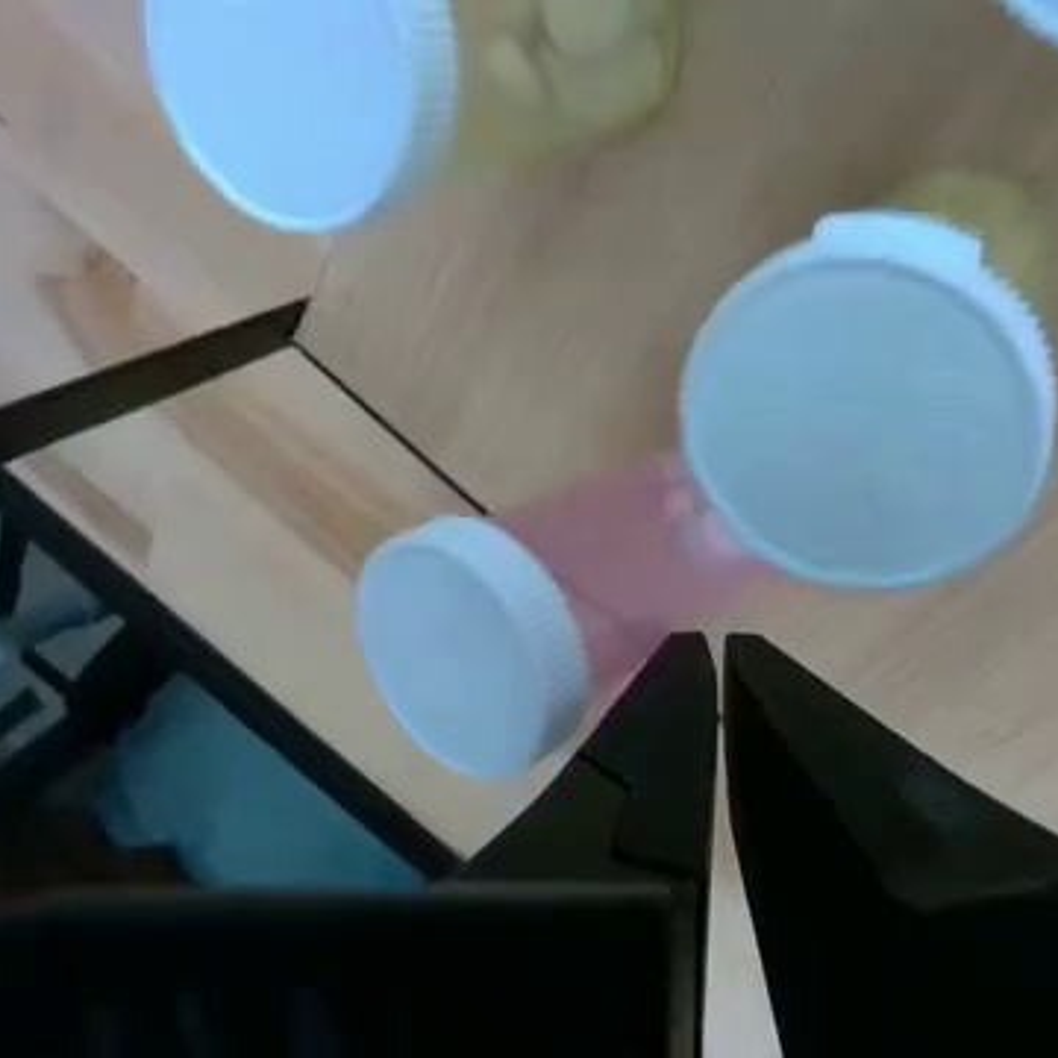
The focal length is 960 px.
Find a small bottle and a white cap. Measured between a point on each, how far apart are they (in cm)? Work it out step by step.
Small bottle: pixel (342, 101), depth: about 7.4 cm
White cap: pixel (865, 386), depth: about 6.7 cm
Offset across the image: about 4.5 cm
Depth offset = 7.4 - 6.7 = 0.7 cm
Distance = sqrt(offset across the image^2 + depth offset^2) = sqrt(4.5^2 + 0.7^2) = 4.6 cm
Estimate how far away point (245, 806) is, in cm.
60.2
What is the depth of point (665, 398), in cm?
14.3
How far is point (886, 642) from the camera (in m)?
0.146
